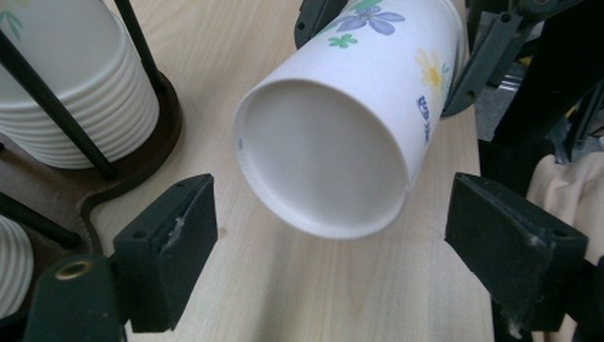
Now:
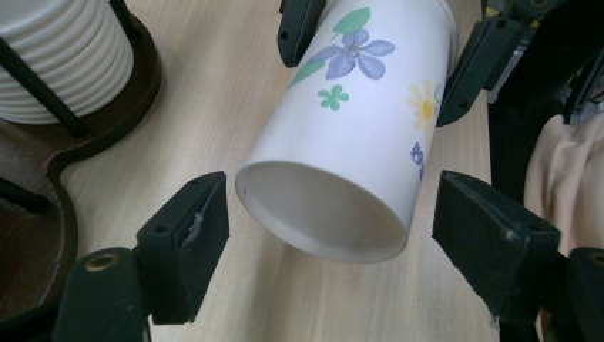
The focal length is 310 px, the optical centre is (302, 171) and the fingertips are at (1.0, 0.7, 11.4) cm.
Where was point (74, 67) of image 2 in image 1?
[112, 121]
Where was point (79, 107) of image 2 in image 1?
[111, 154]
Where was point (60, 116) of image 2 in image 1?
[96, 162]
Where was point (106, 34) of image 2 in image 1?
[138, 93]
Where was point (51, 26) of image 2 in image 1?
[98, 91]
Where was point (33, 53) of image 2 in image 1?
[82, 112]
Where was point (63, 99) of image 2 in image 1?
[99, 147]
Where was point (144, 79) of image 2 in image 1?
[168, 128]
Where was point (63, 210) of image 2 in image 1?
[92, 246]
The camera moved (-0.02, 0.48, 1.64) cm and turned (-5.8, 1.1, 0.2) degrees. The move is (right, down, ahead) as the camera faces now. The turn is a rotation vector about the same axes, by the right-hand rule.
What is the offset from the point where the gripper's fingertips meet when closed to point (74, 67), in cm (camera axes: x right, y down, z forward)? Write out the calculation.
In image 1: (112, 121)
Lens distortion: small
With the camera's turn undone = (112, 121) rotated by (5.8, -1.1, -0.2) degrees = (99, 88)
Shift in x = 99 - 74 = 25 px
Pixels from centre = 99 - 302 = -203 px
Depth = (focal length · move right - pixels from centre · move ahead) / shift = (310 · (-0.02) - (-203) · 1.64) / 25 = (-6.2 - (-332.92)) / 25 = 326.72 / 25 = 13.1 cm
Right of the camera = (x - centre x) · depth / focal length = (74 - 302) · 13.1 / 310 = -9.6 cm
Down from the camera = (y - centre y) · depth / focal length = (67 - 171) · 13.1 / 310 = -4.4 cm
From the fingertips = (right, down, depth) - fingertips = (-9.6, -4.4, 13.1) - (1.0, 0.7, 11.4) = (-10.6, -5.1, 1.7) cm
Between the fingers? no
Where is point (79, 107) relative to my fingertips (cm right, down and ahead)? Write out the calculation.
In image 1: (111, 154)
Lens distortion: small, but there's too little parallax to triangulate reliably
Depth ≈ 14.3 cm
Right of the camera = (x - centre x) · depth / focal length = (79 - 302) · 14.3 / 310 = -10.3 cm
Down from the camera = (y - centre y) · depth / focal length = (107 - 171) · 14.3 / 310 = -3.0 cm
From the fingertips = (right, down, depth) - fingertips = (-10.3, -3.0, 14.3) - (1.0, 0.7, 11.4) = (-11.3, -3.7, 2.9) cm
Between the fingers? no
